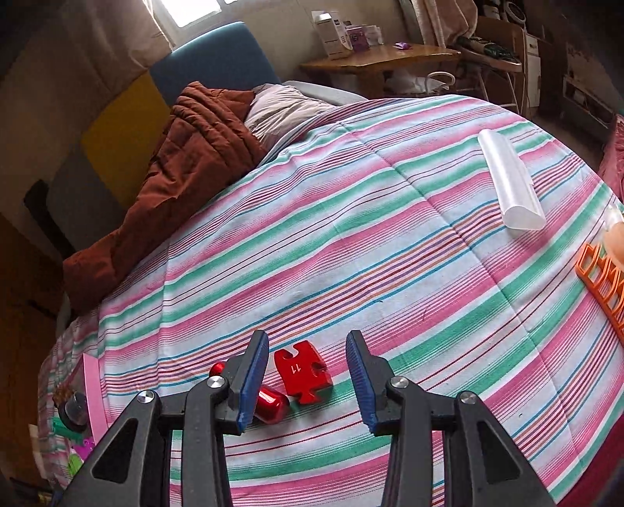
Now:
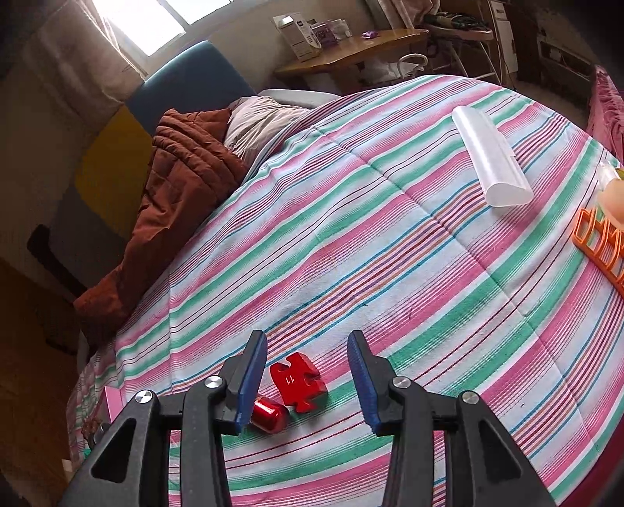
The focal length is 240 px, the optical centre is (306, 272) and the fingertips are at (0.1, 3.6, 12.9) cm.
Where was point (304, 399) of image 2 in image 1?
[309, 390]
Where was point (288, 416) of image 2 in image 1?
[288, 407]
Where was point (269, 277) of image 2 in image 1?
[280, 262]
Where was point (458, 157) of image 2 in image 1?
[479, 176]
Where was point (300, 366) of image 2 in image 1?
[308, 355]
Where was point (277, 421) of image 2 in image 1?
[276, 411]
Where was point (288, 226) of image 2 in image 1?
[305, 213]
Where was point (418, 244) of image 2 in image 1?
[436, 250]
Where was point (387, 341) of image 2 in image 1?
[399, 339]
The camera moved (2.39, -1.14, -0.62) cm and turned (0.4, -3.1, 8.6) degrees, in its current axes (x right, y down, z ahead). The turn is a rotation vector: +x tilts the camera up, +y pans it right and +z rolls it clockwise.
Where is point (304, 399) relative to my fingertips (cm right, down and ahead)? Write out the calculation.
Same point in image 1: (309, 390)
Lens distortion: large, but it mostly cancels out here
With the camera's turn undone = (309, 390) rotated by (-0.4, 3.1, -8.6) degrees = (340, 390)
Disparity in x = 340 - 304 = 36 px
Pixels from centre = 340 - 306 = 34 px
Depth = (focal length × move right - pixels from centre × move ahead) / disparity = (240 × 2.39 - 34 × (-0.62)) / 36 = (573.6 - (-21.08)) / 36 = 594.68 / 36 = 16.5 cm
Right of the camera ≈ -0.2 cm
Down from the camera ≈ 9.7 cm
Offset = (right, down, depth) - fingertips = (-0.2, 9.7, 16.5) - (0.1, 3.6, 12.9) = (-0.3, 6.1, 3.6) cm
Between the fingers? no
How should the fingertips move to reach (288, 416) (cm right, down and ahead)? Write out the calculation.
Same point in image 1: (288, 407)
Lens distortion: too large to triangulate
Estimated depth ≈ 15.9 cm
Right of the camera ≈ -1.4 cm
Down from the camera ≈ 10.9 cm
Offset = (right, down, depth) - fingertips = (-1.4, 10.9, 15.9) - (0.1, 3.6, 12.9) = (-1.5, 7.3, 3.0) cm
Between the fingers? no
